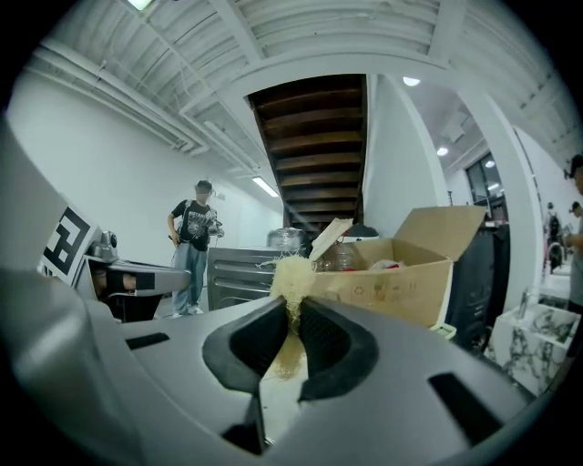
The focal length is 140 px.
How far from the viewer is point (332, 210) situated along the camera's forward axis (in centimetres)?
228.2

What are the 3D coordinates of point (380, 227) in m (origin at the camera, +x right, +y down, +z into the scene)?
(1.029, -0.033, 1.475)

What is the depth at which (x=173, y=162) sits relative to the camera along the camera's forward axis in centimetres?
158.1

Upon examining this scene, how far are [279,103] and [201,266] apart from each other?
1.979 m

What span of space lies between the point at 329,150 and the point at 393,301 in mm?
1797

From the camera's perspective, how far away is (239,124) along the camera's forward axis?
1.447 m

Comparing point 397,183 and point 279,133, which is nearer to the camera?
point 397,183

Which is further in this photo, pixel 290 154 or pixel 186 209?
pixel 290 154

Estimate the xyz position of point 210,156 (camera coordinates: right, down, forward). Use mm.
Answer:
(-1567, -1422, 2206)

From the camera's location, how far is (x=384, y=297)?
1.229ft

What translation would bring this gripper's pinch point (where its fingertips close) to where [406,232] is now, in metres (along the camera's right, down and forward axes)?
(0.707, -0.042, 0.605)

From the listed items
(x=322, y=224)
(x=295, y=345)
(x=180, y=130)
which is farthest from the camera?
(x=322, y=224)

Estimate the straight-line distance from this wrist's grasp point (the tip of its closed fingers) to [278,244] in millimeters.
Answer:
1656

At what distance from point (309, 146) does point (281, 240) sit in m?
1.249

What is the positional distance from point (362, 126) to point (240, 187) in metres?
2.717

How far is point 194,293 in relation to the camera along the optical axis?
1.253 metres

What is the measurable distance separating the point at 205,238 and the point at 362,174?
207.7cm

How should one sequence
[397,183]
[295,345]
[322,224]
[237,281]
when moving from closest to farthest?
1. [295,345]
2. [237,281]
3. [397,183]
4. [322,224]

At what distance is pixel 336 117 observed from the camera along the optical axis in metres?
1.224

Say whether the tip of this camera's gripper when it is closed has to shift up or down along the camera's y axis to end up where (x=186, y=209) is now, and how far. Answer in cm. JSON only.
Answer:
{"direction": "up", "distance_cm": 26.2}

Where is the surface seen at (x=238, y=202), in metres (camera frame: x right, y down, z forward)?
(-1.273, -0.654, 3.024)

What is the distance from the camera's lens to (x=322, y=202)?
91.39 inches

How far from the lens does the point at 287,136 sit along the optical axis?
156.1 centimetres

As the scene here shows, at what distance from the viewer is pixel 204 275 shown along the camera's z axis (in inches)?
52.79

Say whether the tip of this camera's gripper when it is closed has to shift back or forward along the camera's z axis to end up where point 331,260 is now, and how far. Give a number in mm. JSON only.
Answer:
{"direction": "forward", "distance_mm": 611}

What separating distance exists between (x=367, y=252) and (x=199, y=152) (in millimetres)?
2600

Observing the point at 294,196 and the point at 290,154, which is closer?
the point at 290,154
